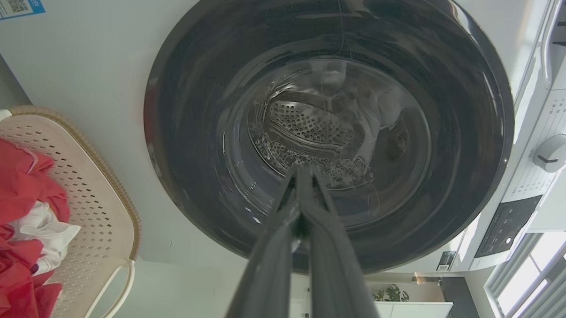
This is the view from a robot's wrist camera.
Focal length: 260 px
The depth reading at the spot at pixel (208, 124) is 14.8 inches.
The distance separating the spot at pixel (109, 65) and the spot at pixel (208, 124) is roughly 6.0 inches.
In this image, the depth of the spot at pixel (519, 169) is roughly 14.4 inches.
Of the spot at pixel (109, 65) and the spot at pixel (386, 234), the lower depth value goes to the spot at pixel (109, 65).
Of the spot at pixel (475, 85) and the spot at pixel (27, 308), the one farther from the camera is the spot at pixel (27, 308).
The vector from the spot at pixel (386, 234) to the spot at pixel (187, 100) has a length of 14.3 inches.
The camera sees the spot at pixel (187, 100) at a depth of 13.8 inches.
